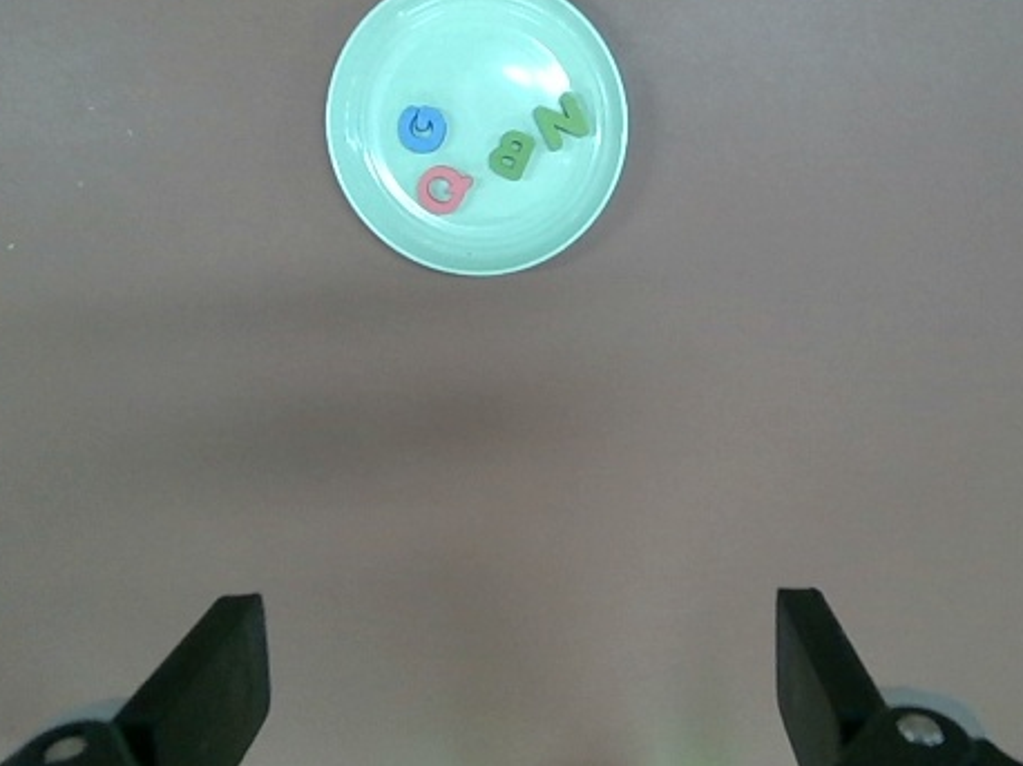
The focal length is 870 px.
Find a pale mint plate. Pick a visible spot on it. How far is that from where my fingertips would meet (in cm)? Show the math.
Where the fingertips would meet: pixel (522, 606), depth ≈ 16.4 cm
Pale mint plate: pixel (476, 108), depth ≈ 58.7 cm
Ahead = object depth - fingertip depth = 58.7 - 16.4 = 42.3 cm
Right of the fingertips ≈ -5.8 cm
Down from the fingertips ≈ -18.4 cm
Total distance = √(ahead² + right² + down²) = √(42.3² + (-5.8)² + (-18.4)²) = 46.5 cm
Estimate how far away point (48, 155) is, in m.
0.598
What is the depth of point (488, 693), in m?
0.667
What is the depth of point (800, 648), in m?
0.131
